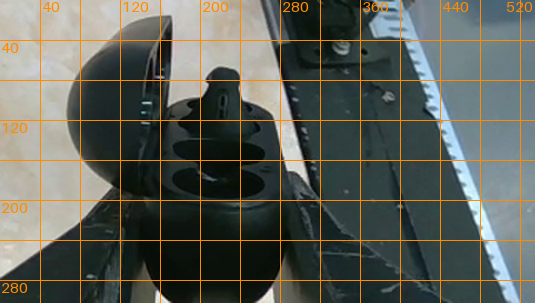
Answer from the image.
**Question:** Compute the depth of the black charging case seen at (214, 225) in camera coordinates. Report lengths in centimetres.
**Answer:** The black charging case seen at (214, 225) is at a depth of 10.2 centimeters.

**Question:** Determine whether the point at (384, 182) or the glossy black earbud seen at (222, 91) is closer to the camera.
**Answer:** Between the point at (384, 182) and the glossy black earbud seen at (222, 91), the one more in the foreground is the glossy black earbud seen at (222, 91).

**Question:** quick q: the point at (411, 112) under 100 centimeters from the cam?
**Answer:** Yes

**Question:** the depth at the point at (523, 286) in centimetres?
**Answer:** From the lens, the point at (523, 286) is about 49.3 centimeters away.

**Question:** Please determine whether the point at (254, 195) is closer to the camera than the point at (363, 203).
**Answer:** Yes

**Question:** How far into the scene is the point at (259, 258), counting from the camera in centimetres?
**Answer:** The distance between the camera and the point at (259, 258) comes out to 10.7 centimeters.

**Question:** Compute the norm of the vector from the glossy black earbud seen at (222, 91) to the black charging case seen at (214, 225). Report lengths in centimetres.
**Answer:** The glossy black earbud seen at (222, 91) and the black charging case seen at (214, 225) sit about 3.6 centimeters from each other.

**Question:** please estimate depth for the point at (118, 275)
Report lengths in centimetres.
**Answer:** The point at (118, 275) lies at roughly 9.2 centimeters from the camera.

